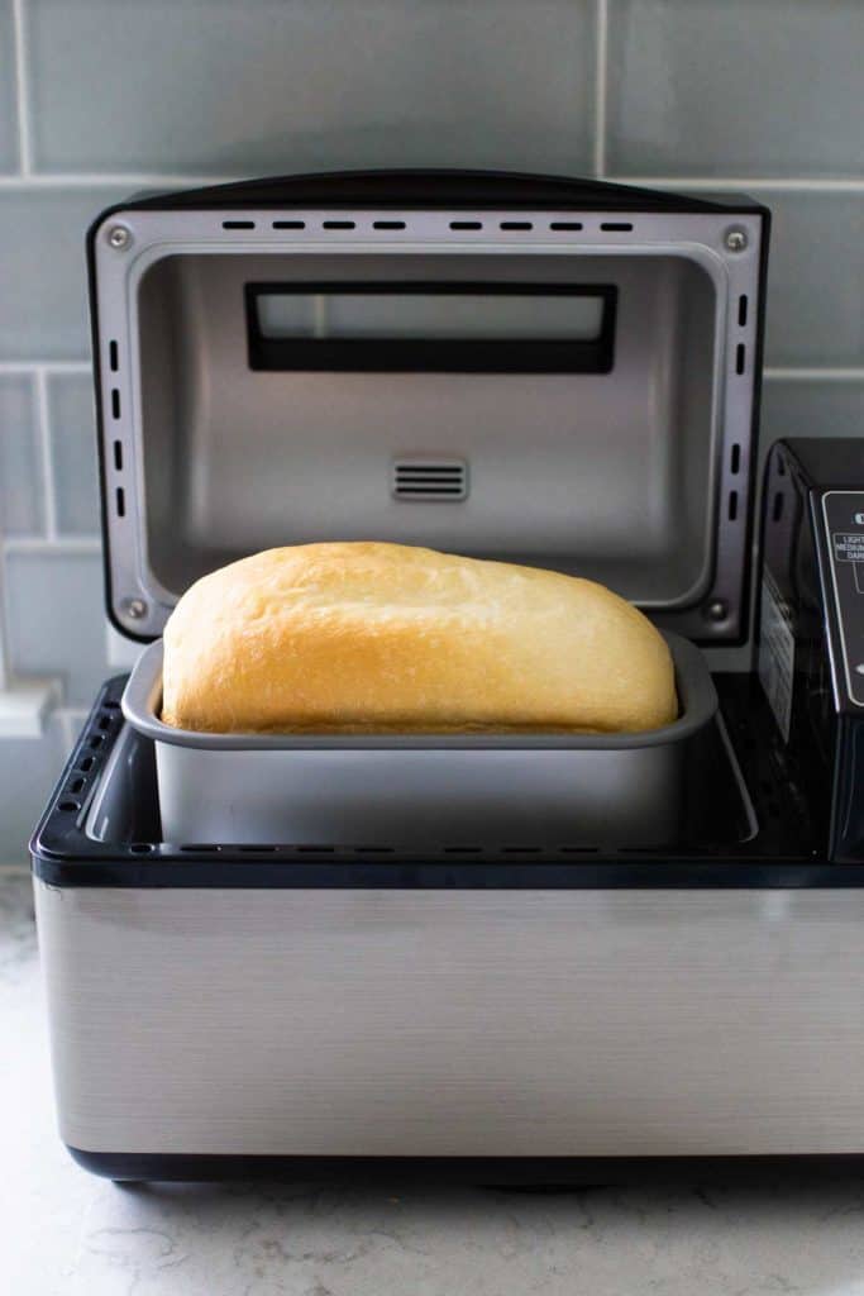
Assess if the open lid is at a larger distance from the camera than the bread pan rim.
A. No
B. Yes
B

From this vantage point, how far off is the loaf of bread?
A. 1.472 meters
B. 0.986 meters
B

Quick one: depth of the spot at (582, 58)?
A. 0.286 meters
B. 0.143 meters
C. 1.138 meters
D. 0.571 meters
C

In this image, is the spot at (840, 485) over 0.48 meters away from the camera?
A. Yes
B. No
A

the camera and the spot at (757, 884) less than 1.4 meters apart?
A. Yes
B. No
A

